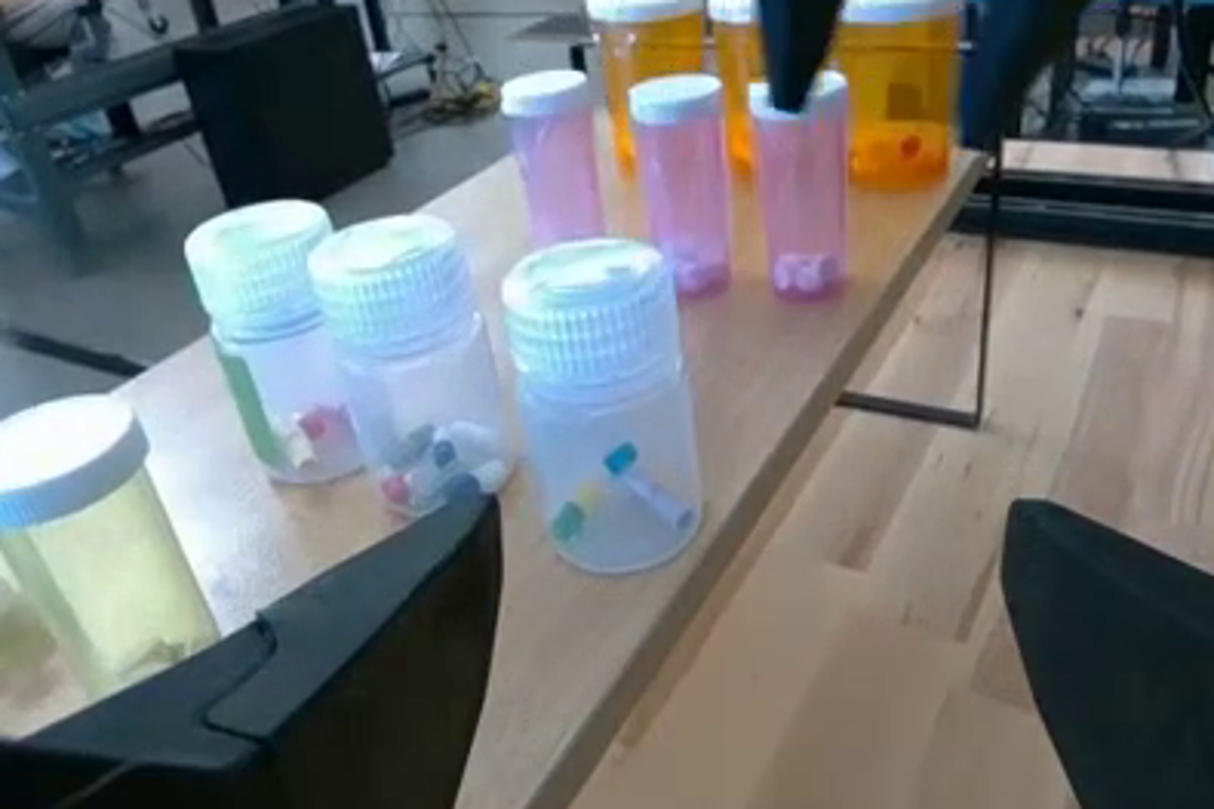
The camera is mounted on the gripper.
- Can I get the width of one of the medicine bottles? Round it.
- 3 cm.
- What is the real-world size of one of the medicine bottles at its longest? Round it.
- 7 cm.
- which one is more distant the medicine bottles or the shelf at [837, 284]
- The shelf.
